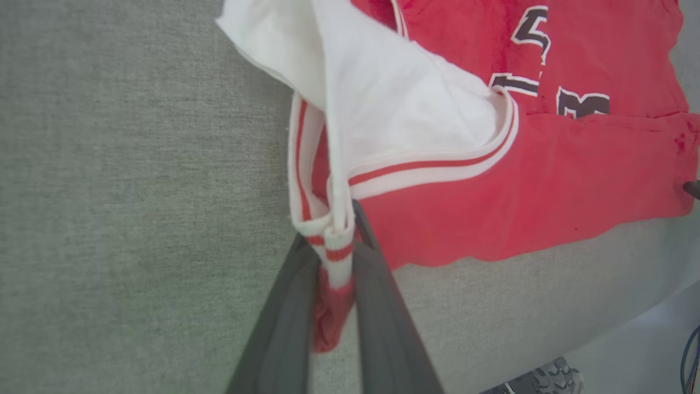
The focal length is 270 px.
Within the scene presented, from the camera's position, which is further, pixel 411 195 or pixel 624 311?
pixel 624 311

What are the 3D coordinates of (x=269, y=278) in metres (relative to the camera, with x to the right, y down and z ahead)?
(-0.038, 0.044, 0.130)

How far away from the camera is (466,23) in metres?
0.156

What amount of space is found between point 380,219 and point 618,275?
10.31 inches

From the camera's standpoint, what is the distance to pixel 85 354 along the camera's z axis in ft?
0.344

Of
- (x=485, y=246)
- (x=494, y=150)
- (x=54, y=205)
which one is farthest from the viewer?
(x=485, y=246)

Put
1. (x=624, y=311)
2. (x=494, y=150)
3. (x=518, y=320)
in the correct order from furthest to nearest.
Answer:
1. (x=624, y=311)
2. (x=518, y=320)
3. (x=494, y=150)

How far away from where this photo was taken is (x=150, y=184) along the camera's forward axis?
0.112 meters

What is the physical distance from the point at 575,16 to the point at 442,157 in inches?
7.39

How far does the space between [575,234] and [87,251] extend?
0.952 feet

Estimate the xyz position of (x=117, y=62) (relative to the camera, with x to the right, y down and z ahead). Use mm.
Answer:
(-97, -53, 109)

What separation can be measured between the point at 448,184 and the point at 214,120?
119 millimetres

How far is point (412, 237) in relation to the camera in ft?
0.492

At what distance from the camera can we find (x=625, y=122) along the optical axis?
0.210 meters

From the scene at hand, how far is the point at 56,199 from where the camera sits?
10.1 cm

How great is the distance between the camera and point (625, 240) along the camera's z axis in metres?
0.234

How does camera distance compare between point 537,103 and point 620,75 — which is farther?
point 620,75

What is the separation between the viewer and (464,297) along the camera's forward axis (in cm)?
17.2

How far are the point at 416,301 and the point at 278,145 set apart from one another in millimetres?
120

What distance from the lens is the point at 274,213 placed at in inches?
5.08

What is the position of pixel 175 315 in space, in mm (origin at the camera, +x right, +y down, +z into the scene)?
(-77, 56, 116)

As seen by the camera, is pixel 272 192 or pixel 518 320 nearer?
pixel 272 192

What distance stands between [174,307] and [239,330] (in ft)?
0.101
